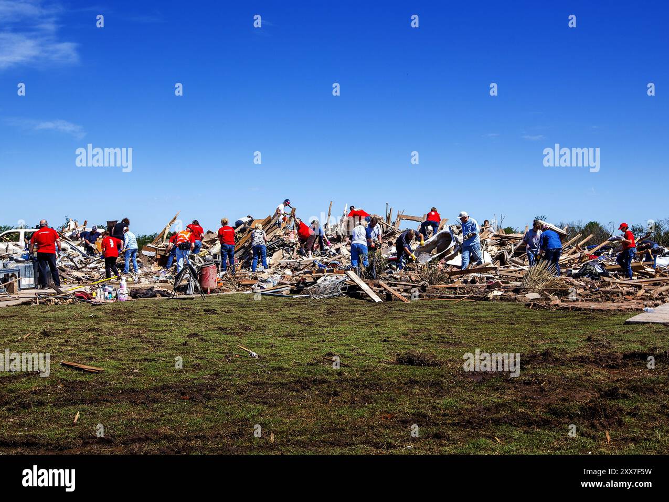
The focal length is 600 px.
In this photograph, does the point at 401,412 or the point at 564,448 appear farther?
the point at 401,412

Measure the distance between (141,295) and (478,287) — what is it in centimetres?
909

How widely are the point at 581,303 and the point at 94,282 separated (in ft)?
48.3

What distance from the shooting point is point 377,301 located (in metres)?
14.9

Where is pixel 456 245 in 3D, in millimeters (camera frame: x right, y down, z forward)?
(4373, -197, 21514)

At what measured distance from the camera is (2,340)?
380 inches

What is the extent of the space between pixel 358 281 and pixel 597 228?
34.7 metres

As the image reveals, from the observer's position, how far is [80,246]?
2708 cm

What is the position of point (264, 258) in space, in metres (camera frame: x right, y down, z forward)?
(-2.47, 0.27, 21.20)

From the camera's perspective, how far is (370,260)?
17668mm

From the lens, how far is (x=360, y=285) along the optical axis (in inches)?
616

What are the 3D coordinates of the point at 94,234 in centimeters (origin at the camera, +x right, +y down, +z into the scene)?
(-1104, -73, 2759)

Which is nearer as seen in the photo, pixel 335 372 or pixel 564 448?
pixel 564 448

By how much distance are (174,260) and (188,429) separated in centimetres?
1884

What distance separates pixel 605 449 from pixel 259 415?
118 inches

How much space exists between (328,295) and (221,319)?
14.8ft

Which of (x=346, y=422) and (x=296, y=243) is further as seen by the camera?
(x=296, y=243)

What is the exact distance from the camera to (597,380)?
674 cm

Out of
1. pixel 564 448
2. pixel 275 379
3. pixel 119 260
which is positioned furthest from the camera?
pixel 119 260

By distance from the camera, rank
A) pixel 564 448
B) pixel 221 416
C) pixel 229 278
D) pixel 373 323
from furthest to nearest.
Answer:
1. pixel 229 278
2. pixel 373 323
3. pixel 221 416
4. pixel 564 448

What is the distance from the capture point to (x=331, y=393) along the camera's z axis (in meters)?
6.45

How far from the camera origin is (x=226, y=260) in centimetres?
2152
